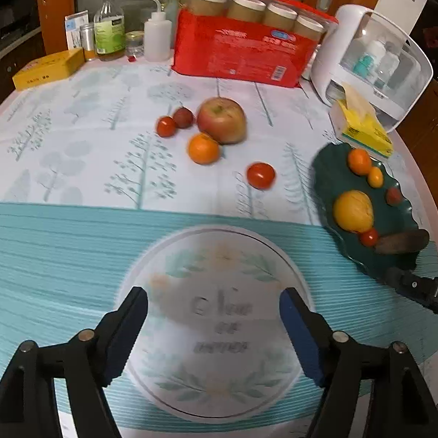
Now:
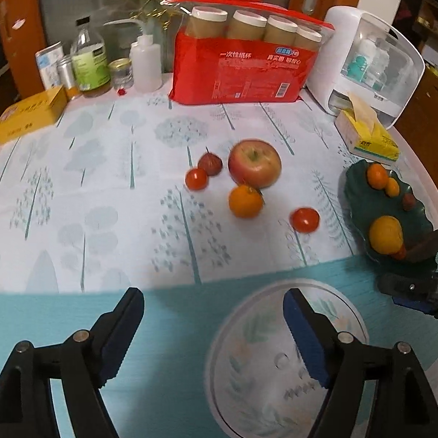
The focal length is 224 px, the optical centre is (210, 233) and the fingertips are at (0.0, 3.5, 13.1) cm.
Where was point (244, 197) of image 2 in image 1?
[199, 142]
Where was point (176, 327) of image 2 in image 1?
[104, 241]
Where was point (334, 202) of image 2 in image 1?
[302, 173]
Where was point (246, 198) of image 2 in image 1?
[201, 143]
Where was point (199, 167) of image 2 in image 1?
[171, 118]
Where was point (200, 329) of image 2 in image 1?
[125, 249]
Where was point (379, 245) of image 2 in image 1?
[342, 218]
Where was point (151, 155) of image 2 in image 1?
[137, 108]
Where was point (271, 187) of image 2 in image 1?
[236, 145]
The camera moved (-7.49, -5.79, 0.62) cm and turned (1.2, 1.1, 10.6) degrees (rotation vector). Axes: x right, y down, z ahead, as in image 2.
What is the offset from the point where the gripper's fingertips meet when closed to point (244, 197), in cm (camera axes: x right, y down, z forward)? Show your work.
Match in image 1: (199, 142)
Lens distortion: small
With the camera's turn undone = (199, 142) rotated by (-1.2, -1.1, -10.6) degrees = (179, 151)
Parallax in x = 179 - 244 = -65 px
Pixels from centre = 179 - 210 = -31 px
Depth = (focal length × move right - pixels from centre × move ahead) / parallax = (224 × (-7.49) - (-31) × 0.62) / (-65) = (-1677.76 - (-19.22)) / (-65) = -1658.54 / (-65) = 25.5 cm
Right of the camera = (x - centre x) × depth / focal length = (244 - 210) × 25.5 / 224 = 3.9 cm
Down from the camera = (y - centre y) × depth / focal length = (197 - 233) × 25.5 / 224 = -4.1 cm
From the fingertips = (right, down, depth) - fingertips = (3.9, -4.1, 25.5) - (0.0, 3.5, 13.1) = (3.9, -7.6, 12.4) cm
Between the fingers? no
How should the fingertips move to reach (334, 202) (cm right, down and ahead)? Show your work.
Match in image 1: (302, 173)
Lens distortion: too large to triangulate
Depth ≈ 29.7 cm
Right of the camera ≈ 18.5 cm
Down from the camera ≈ -4.6 cm
From the fingertips = (right, down, depth) - fingertips = (18.5, -4.6, 29.7) - (0.0, 3.5, 13.1) = (18.5, -8.1, 16.6) cm
Between the fingers? no
